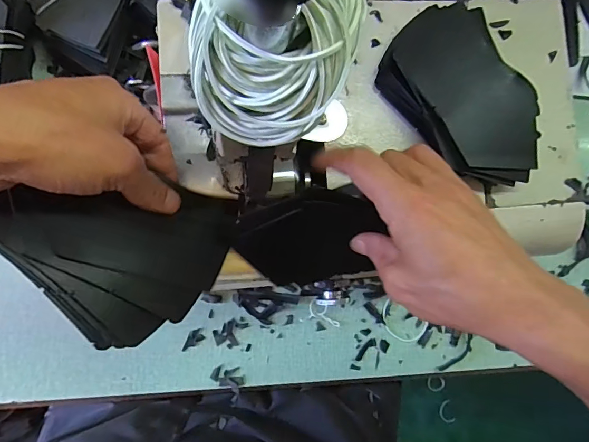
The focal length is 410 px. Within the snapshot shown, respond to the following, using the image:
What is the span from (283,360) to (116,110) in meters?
0.322

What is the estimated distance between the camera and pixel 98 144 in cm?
20.8

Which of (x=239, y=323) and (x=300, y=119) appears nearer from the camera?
(x=300, y=119)

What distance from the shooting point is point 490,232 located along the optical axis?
0.220 m

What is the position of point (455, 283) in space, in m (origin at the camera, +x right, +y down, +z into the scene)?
(0.083, 0.032, 0.211)

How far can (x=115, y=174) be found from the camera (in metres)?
0.219

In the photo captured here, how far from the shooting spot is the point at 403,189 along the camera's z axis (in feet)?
0.738

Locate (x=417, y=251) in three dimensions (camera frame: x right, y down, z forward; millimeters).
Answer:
(67, 16, 221)

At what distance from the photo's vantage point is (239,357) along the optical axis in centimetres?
44.7

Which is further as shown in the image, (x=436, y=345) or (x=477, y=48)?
(x=436, y=345)

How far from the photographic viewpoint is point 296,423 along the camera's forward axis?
46.1 cm

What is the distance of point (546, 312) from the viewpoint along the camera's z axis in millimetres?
197

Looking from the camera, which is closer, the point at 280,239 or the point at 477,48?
the point at 477,48

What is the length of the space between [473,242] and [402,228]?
37 millimetres

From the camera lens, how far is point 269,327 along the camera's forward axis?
453 millimetres

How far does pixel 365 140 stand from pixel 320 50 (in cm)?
20.3

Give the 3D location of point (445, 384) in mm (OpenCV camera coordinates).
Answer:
(519, 562, 1401)

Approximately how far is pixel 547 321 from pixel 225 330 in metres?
0.326

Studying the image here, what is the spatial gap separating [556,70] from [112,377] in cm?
51.8

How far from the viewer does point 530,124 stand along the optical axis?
32.2cm

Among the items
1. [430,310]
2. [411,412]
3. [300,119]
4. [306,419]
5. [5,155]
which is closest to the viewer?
[300,119]

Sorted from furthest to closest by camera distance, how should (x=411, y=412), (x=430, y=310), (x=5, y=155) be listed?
(x=411, y=412), (x=430, y=310), (x=5, y=155)

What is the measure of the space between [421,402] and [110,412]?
1.192 metres
